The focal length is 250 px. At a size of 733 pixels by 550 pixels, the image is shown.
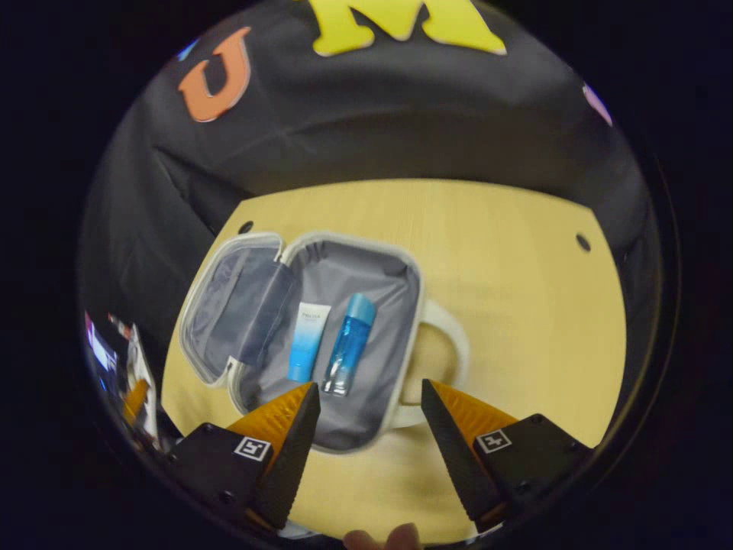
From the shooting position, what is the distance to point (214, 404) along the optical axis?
1.035 feet

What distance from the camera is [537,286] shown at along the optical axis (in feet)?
1.064

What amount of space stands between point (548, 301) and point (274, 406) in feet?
1.257

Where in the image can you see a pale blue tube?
(308, 342)

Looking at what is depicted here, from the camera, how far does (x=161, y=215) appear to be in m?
0.544

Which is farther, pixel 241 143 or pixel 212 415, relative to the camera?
pixel 241 143

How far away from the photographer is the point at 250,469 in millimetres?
49

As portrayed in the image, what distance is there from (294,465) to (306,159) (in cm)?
66.5

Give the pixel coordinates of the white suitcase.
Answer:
[411, 367]

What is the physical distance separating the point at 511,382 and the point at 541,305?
0.448ft

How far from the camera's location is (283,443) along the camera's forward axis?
0.240ft

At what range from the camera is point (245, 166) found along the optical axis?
533 millimetres

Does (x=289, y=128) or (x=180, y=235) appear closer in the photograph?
(x=289, y=128)

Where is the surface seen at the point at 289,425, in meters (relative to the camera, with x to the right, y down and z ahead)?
(-0.034, 0.074, 0.088)

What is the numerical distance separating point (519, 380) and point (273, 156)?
0.709 meters

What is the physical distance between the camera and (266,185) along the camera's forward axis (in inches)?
23.66

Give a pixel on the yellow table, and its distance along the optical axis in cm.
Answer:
(526, 305), 31.4 cm

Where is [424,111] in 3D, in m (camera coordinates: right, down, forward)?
(0.117, -0.384, 0.402)

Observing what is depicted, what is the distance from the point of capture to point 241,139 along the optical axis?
0.462m

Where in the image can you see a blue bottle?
(348, 355)

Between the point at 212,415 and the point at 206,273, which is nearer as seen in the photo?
the point at 212,415
